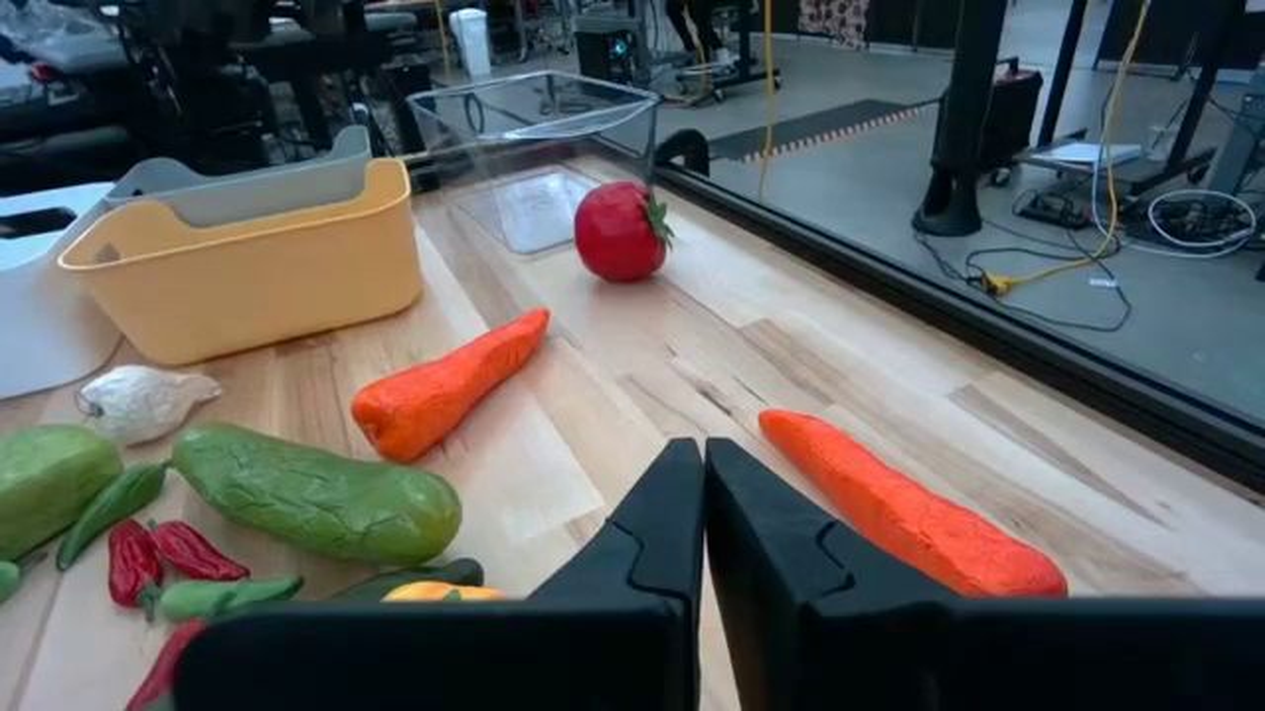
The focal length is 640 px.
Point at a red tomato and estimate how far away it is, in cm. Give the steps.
Location: (621, 228)
Edges: (623, 182), (623, 281)
Size in the image = 281 - 182 = 99 px
Physical size ≈ 6.8 cm
Distance = focal length * physical size / size in the image = 640 * 6.8 / 99 = 44.0 cm
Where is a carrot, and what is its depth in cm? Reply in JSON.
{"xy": [410, 407], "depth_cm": 30.1}
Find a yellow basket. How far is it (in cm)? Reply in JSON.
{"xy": [208, 293], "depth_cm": 39.0}
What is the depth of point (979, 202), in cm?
285.9
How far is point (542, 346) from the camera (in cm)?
40.1
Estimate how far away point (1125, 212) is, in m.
2.568
